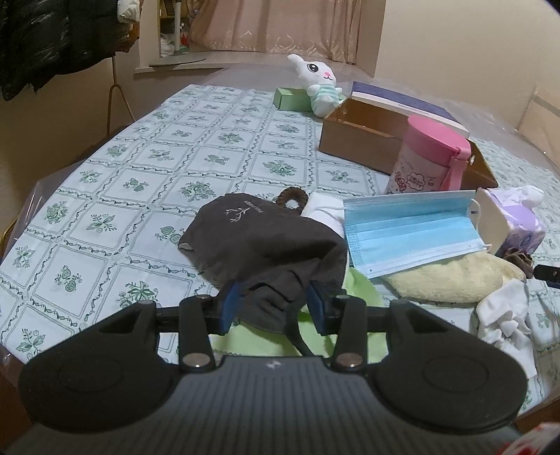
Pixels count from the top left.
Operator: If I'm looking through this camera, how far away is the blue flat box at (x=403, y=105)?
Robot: 61.2 cm.
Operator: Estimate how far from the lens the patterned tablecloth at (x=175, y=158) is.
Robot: 40.0 cm.
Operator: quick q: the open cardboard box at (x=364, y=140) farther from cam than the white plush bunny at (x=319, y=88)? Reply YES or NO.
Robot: NO.
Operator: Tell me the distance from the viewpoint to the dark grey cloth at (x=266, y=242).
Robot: 22.5 cm.
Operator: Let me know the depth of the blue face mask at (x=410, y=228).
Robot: 26.5 cm.
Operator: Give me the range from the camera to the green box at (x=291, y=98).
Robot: 60.7 cm.
